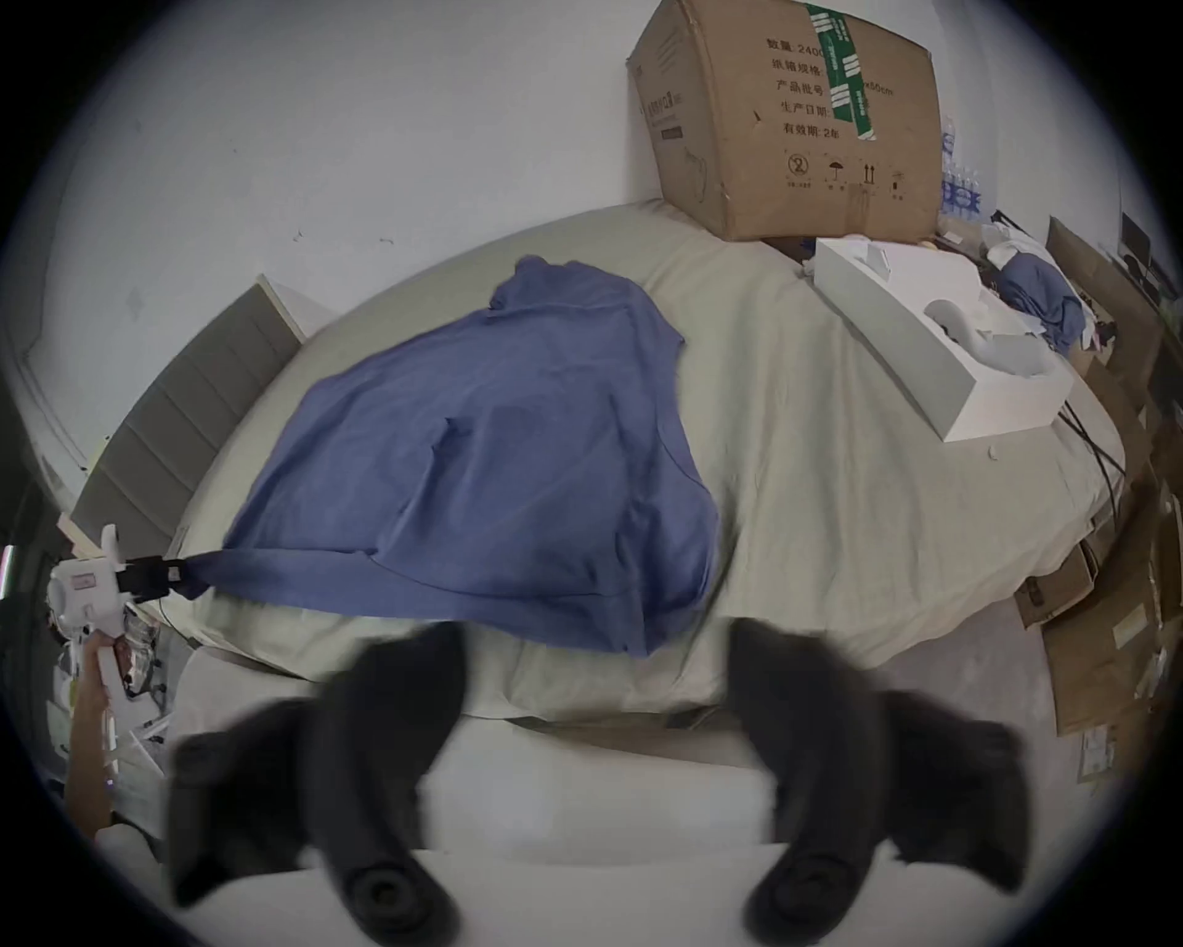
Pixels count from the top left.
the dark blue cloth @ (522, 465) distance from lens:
26.1cm
